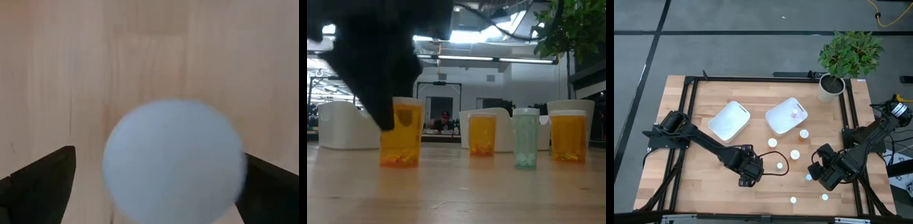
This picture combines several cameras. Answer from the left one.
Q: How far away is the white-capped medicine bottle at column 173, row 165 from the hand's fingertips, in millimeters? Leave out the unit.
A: 29
